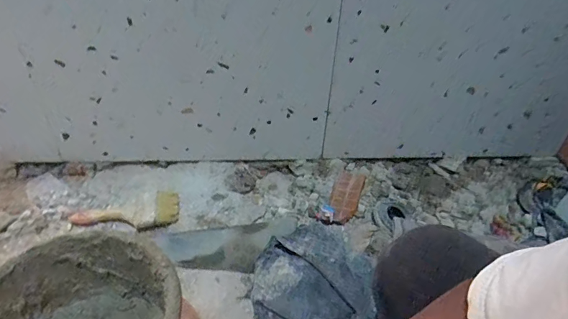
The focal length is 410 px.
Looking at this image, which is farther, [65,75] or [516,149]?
[516,149]

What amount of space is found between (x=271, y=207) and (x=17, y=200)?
21.33 inches

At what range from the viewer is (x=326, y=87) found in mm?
906

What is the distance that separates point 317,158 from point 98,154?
51.1 centimetres

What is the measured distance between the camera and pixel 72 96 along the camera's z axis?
2.841 ft

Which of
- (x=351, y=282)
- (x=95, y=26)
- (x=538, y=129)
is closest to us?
(x=351, y=282)

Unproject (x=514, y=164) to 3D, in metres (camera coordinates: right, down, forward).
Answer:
(0.565, 0.011, 1.011)

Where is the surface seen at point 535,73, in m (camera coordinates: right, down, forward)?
(0.529, -0.181, 0.868)

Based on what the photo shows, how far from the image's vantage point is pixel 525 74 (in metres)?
0.86

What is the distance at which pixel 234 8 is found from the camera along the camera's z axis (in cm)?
78.5

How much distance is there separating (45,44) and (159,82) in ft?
0.72

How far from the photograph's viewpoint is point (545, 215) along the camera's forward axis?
2.771 ft

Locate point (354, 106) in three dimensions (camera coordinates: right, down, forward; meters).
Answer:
(0.161, -0.120, 0.939)

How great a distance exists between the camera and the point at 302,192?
0.95 meters

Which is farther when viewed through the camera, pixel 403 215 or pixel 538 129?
pixel 538 129

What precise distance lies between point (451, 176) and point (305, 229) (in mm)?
449

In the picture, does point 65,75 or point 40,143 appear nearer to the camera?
point 65,75

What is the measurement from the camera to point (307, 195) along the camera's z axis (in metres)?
0.95

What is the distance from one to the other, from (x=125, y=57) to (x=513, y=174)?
92.3 cm

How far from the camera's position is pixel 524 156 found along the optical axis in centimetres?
100.8

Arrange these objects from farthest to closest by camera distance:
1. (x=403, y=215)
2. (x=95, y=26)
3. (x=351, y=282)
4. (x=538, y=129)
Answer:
(x=538, y=129) → (x=403, y=215) → (x=95, y=26) → (x=351, y=282)

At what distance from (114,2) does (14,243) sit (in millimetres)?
499

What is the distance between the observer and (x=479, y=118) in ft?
3.07
